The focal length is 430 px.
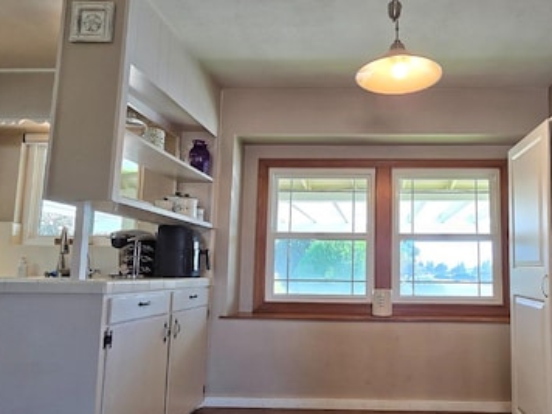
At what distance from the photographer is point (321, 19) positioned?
2550 mm

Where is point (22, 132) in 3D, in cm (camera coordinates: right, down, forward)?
(-190, -56, 386)

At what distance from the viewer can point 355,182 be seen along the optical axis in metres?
3.69

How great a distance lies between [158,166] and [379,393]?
7.48 ft

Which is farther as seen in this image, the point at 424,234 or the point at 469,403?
the point at 424,234

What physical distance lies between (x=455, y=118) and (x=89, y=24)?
2.45 m

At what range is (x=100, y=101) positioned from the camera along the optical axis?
238 centimetres

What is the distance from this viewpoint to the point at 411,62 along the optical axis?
1.89 metres

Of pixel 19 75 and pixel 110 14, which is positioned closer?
pixel 110 14

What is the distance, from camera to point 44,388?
207 centimetres

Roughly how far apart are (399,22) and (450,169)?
1.48 meters

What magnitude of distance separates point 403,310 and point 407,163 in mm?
1255

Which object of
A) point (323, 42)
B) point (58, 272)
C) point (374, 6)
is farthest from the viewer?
point (58, 272)

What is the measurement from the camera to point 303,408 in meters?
3.11

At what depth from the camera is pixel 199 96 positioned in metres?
3.24

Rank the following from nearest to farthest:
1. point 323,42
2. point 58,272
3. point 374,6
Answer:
1. point 374,6
2. point 323,42
3. point 58,272

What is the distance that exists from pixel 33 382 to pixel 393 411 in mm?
2212

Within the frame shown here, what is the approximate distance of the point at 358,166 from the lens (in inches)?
144

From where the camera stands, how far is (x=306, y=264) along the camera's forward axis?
3669 mm

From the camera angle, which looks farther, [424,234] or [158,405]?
[424,234]

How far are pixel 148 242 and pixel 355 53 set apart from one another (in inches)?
74.1

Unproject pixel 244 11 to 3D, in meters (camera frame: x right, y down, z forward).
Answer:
(-0.14, -1.10, 2.59)

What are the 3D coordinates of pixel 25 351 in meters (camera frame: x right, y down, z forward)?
(-1.07, 0.65, 2.11)
